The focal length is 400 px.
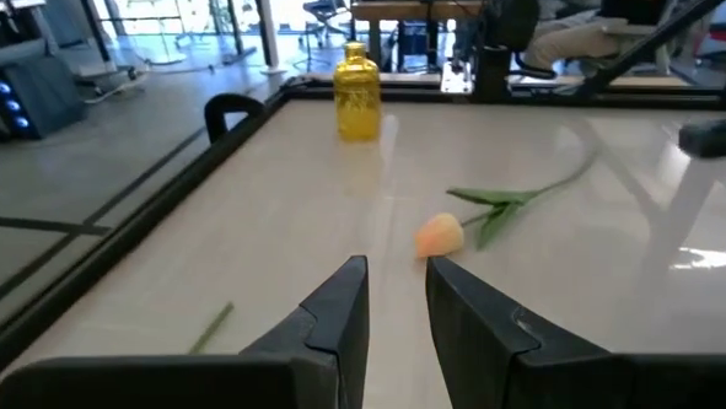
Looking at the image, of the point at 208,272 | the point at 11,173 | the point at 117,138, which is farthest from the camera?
the point at 117,138

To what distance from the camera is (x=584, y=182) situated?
45.9 cm

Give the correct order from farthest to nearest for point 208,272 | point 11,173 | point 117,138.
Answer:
point 117,138 > point 11,173 > point 208,272

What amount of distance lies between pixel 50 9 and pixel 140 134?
1.64m

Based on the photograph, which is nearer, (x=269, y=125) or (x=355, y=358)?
(x=355, y=358)

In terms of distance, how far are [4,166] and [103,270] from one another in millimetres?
2883

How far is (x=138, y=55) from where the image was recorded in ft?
13.78

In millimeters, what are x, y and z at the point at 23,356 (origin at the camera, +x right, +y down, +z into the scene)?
(-247, 111, 284)

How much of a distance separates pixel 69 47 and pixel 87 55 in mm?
191

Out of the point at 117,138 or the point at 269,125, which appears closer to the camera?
the point at 269,125

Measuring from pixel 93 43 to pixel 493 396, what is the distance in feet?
15.90

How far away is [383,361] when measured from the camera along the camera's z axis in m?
0.27

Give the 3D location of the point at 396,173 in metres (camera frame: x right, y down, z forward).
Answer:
(0.041, -0.038, 0.493)

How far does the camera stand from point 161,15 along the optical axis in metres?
4.44

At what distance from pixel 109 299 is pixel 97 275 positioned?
34 millimetres

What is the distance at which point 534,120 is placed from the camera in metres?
0.62

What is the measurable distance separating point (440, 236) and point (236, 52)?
15.298 feet

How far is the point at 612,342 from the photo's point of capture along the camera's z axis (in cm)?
27.9

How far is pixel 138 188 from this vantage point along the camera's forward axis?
6.963ft

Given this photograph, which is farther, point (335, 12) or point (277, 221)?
point (335, 12)

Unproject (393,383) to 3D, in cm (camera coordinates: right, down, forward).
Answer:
(2.0, 11.7, 25.8)

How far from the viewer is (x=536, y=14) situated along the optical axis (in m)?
0.58

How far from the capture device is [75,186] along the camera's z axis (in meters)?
2.18
